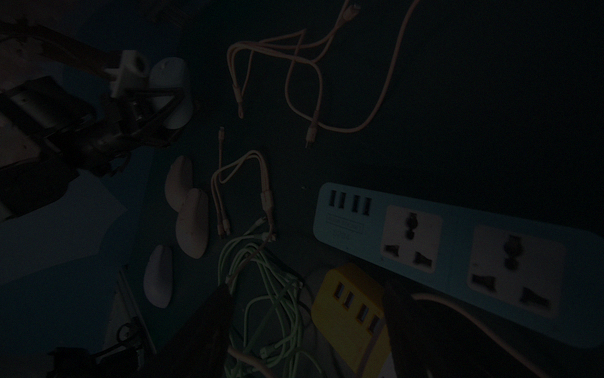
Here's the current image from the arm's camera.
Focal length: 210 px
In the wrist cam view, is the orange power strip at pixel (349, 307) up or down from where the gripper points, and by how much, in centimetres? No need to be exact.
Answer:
7 cm down relative to the gripper axis.
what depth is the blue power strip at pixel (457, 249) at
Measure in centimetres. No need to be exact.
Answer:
13 cm from the camera.
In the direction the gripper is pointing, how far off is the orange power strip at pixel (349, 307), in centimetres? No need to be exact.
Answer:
Around 4 cm to go.
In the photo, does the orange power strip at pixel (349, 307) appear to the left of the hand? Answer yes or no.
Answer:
No
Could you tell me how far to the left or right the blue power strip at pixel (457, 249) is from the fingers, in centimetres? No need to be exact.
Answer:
Approximately 9 cm right.
